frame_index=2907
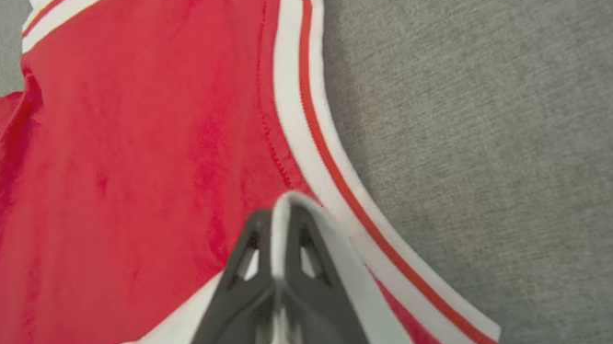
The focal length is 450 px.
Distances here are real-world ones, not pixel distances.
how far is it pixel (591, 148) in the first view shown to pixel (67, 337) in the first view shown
24.5 cm
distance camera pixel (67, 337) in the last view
22.8 cm
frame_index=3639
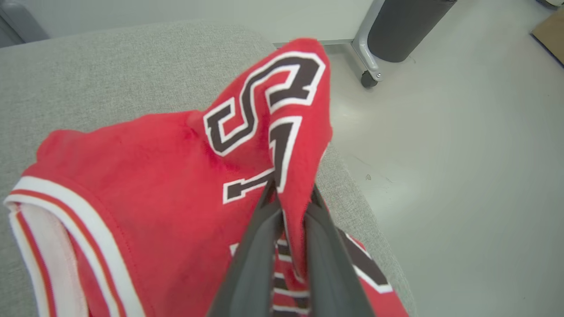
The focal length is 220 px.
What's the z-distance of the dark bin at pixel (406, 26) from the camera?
79.9 cm
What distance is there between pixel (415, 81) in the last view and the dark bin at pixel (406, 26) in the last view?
24.8 cm
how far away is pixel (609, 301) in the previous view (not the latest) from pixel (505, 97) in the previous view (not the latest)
6.4 cm
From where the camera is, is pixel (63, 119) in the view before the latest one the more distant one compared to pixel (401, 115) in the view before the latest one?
yes
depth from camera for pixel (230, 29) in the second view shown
32.5 cm
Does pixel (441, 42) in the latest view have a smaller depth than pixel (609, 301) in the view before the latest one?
no
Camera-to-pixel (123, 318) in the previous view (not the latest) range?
20.4 cm
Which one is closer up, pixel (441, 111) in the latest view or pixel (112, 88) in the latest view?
pixel (112, 88) in the latest view
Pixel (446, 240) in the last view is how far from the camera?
59.7 cm
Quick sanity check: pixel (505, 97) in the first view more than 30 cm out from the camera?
no
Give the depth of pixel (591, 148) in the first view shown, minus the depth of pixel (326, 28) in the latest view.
-63.7 cm
